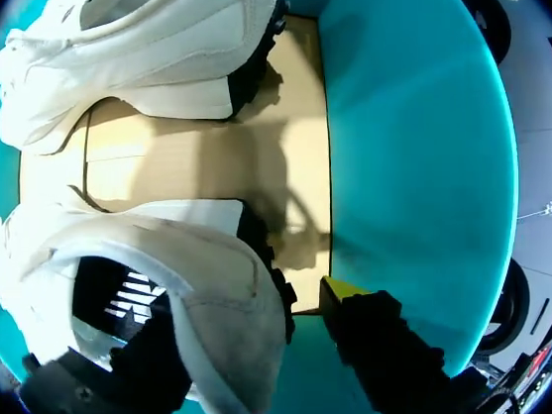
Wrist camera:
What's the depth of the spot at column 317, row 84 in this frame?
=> 15.3 centimetres
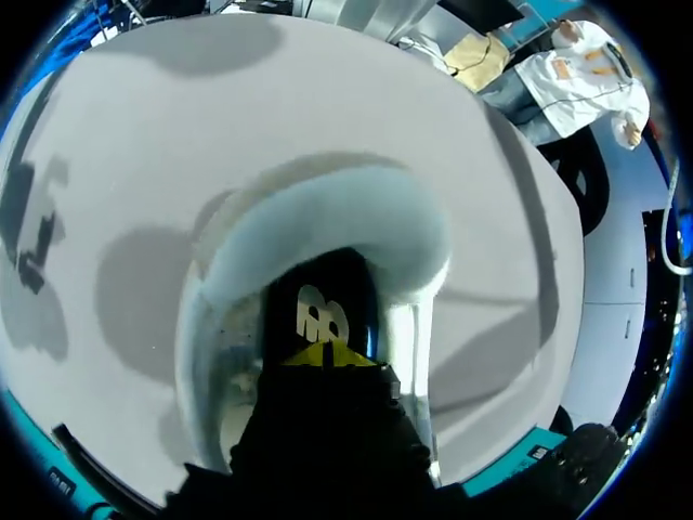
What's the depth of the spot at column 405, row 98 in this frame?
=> 18.4 centimetres
